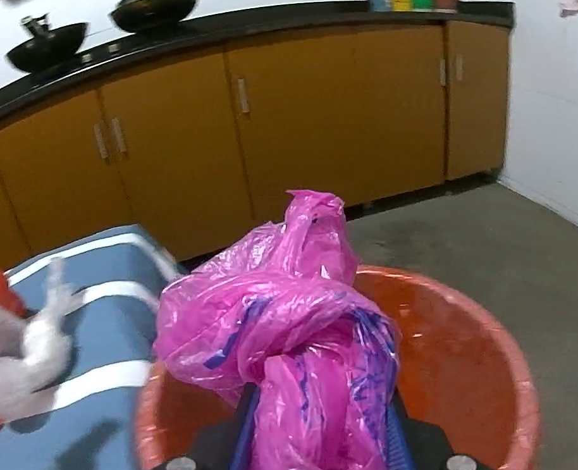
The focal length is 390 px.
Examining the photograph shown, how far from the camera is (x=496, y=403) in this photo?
0.228m

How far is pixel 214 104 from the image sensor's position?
1098 millimetres

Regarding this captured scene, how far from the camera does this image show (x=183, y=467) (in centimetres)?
6.9

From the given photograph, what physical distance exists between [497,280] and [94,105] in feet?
4.207

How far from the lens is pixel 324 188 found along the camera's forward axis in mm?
1341

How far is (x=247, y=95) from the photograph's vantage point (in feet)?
3.660

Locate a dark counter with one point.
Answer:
(260,21)

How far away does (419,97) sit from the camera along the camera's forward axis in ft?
4.237

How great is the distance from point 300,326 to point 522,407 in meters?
0.184

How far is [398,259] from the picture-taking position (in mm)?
1206

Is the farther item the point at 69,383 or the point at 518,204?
the point at 518,204

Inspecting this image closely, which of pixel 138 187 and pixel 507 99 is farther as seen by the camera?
pixel 507 99

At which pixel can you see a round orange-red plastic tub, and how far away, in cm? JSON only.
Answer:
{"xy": [508, 386], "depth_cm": 21.7}

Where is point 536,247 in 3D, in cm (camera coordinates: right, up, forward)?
(85.6, -1.2, 115.8)

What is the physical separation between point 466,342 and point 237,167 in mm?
1015

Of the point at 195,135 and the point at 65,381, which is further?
the point at 195,135

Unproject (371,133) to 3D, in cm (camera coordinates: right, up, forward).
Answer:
(27.8, 36.0, 130.1)

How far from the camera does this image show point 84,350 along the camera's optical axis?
30.4 cm

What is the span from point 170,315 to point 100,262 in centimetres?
37.1
